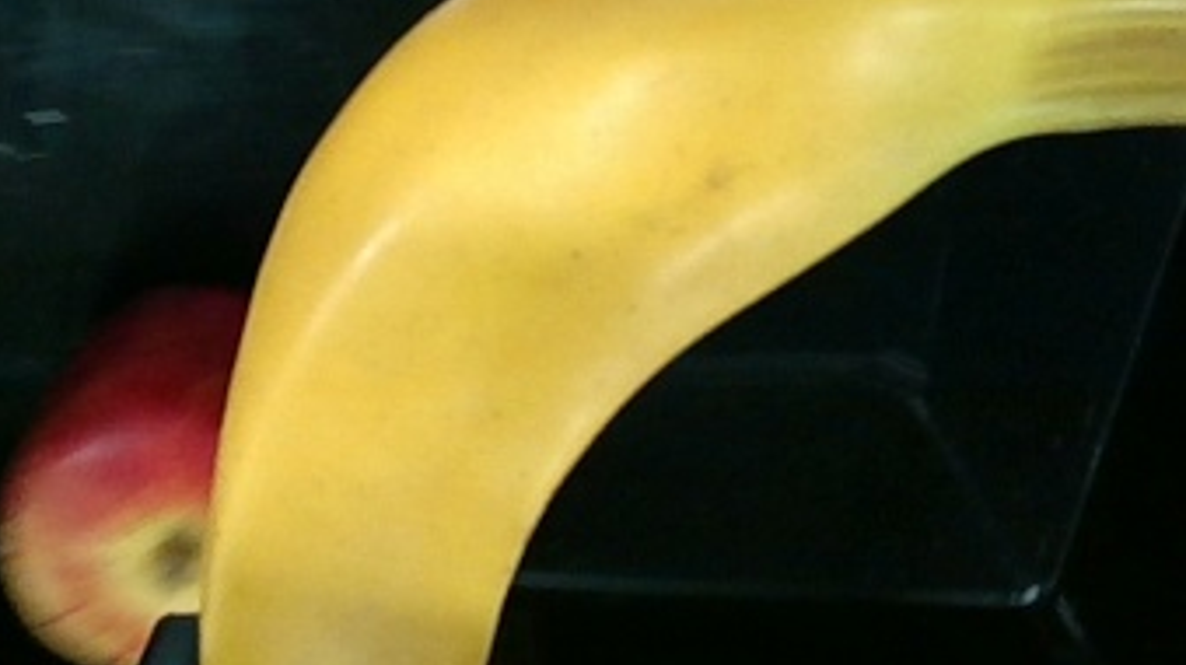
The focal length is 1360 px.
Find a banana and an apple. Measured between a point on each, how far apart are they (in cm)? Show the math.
Banana: at (495, 372), depth ~ 12.6 cm
Apple: at (113, 498), depth ~ 25.5 cm
Offset in the image plane ~ 7.8 cm
Depth offset = 25.5 - 12.6 = 12.9 cm
Straight-line distance = sqrt(offset in the image plane**2 + depth offset**2) = sqrt(7.8**2 + 12.9**2) = 15.1 cm
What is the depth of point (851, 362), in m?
0.31
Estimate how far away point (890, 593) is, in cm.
34.2
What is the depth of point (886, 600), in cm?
34.2
